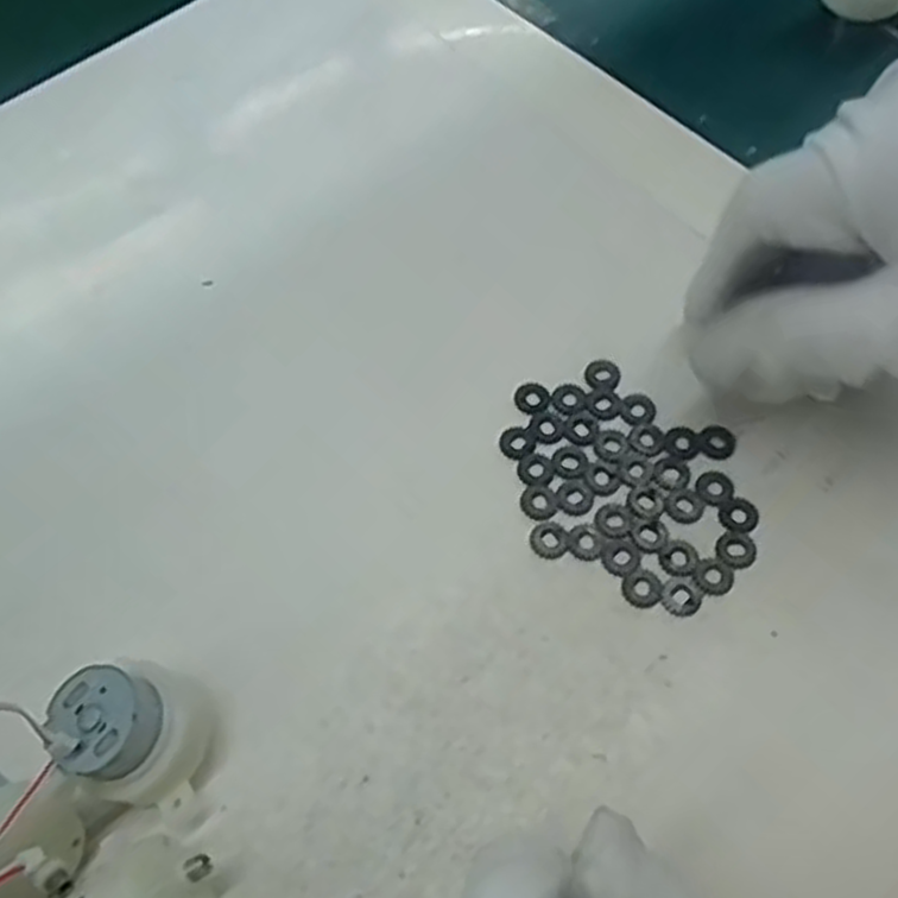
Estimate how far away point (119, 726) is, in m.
0.20
